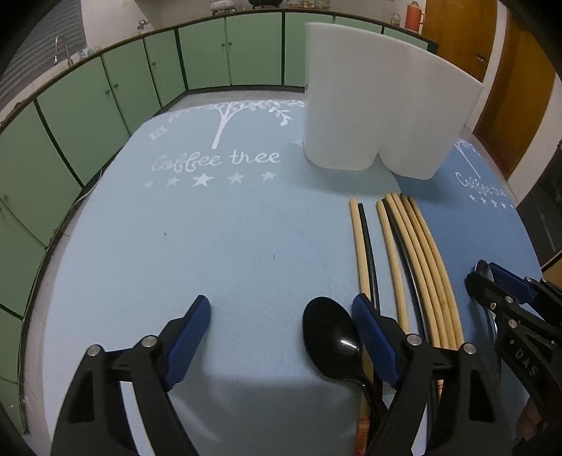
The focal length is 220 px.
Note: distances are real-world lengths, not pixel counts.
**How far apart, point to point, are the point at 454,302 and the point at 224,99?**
188.3 cm

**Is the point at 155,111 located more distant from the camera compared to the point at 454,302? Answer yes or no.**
Yes

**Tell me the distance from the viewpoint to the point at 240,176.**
17.2 cm

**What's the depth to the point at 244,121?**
22.2 cm

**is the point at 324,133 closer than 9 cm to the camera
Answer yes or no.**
No

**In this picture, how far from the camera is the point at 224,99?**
145.1 cm

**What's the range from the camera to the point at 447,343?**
9.4 cm

